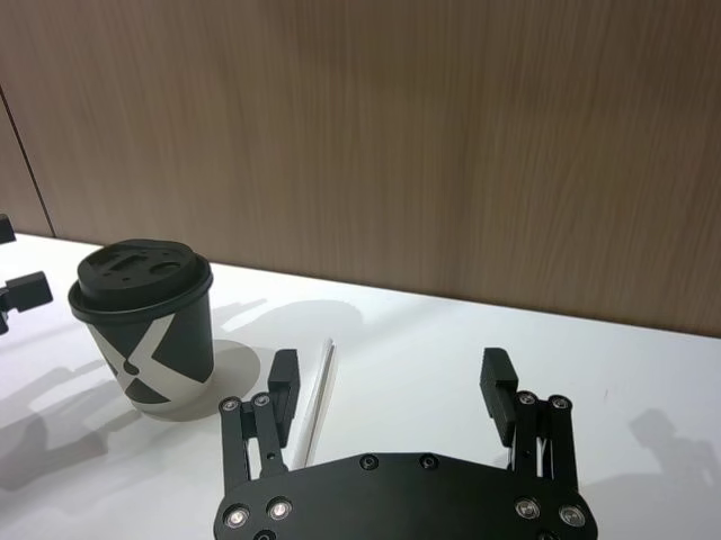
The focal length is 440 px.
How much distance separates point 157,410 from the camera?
0.311 m

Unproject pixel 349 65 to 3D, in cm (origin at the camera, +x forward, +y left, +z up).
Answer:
(36.9, 1.1, 17.1)

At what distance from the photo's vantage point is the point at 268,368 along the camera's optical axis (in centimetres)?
35.9

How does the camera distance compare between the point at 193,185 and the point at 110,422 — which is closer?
the point at 110,422

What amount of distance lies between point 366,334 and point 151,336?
18.2 cm

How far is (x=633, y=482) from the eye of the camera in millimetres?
268

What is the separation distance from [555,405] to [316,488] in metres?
0.083

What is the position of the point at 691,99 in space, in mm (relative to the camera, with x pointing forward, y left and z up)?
(302, -226, 118)

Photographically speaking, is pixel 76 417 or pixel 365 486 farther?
pixel 76 417

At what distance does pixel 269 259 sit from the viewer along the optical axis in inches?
19.74

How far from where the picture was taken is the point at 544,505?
102mm

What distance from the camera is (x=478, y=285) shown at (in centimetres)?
43.2

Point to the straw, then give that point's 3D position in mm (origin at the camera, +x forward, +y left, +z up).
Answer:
[319,394], at (331, 32, -93)

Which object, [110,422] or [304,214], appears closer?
[110,422]

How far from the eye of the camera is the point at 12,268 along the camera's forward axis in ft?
1.715

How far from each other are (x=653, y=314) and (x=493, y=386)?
31.4 centimetres

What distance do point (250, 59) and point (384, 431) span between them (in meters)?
0.336

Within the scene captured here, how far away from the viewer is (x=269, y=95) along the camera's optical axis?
40.6 cm
